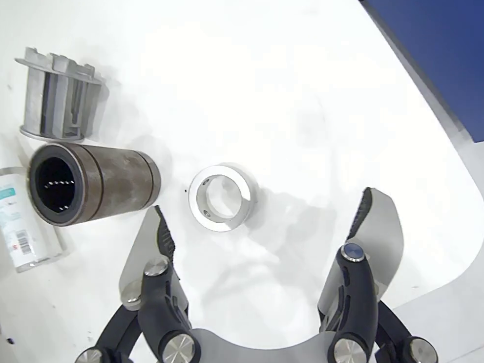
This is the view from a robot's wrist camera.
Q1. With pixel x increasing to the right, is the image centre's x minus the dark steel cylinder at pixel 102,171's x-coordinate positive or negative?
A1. positive

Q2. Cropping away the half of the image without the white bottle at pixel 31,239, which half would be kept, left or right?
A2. left

